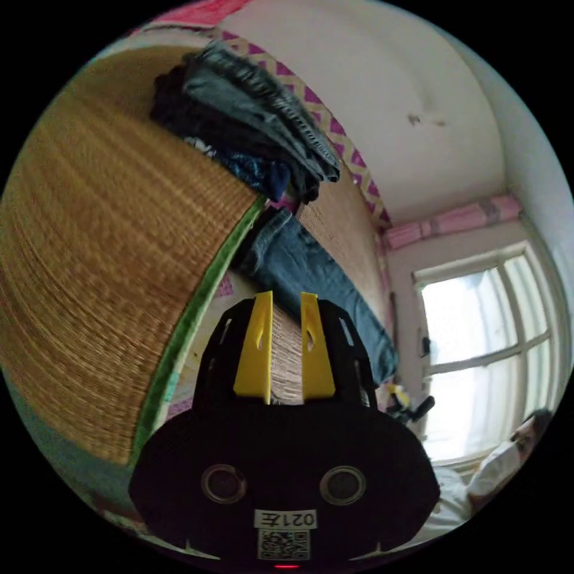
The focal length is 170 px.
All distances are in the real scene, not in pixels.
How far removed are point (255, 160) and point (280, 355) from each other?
0.279m

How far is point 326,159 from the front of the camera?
261 mm

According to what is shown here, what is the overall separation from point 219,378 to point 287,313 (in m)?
0.190

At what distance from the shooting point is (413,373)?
42.17 inches

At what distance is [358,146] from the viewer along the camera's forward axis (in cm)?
116.1

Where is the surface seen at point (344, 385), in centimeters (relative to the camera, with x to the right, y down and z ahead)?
(2.2, 3.9, 6.2)

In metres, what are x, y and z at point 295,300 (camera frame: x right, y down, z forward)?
(0.008, 0.014, 0.260)

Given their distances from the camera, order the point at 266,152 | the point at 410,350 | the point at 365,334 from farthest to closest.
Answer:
the point at 410,350
the point at 365,334
the point at 266,152

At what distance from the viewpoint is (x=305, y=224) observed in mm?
347

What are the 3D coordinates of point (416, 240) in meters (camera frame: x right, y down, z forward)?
(1.394, -0.558, 1.523)

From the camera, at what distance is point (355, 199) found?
102.0 cm

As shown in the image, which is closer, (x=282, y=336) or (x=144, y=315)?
(x=144, y=315)

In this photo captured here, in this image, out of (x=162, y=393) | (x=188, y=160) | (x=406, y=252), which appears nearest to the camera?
(x=162, y=393)

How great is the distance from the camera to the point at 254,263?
206mm

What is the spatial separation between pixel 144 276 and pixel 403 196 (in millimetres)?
2144

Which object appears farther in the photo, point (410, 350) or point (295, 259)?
point (410, 350)

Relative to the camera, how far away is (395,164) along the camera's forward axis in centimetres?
119.3

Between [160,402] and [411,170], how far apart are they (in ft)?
7.032

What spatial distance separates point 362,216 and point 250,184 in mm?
1033

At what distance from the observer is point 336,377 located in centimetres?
6.5

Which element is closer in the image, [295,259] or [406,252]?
[295,259]

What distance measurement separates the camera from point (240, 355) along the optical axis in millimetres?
74

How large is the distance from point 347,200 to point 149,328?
94.6cm
